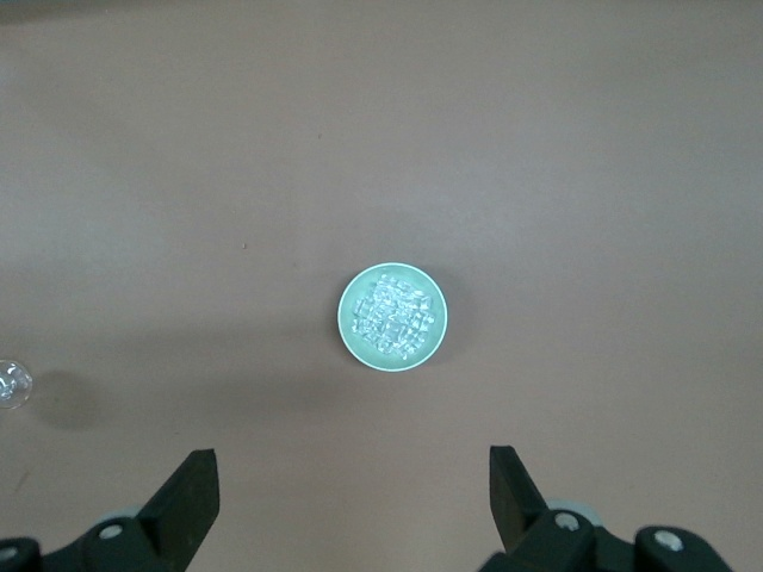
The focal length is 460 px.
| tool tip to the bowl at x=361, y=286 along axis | 43.6 cm |
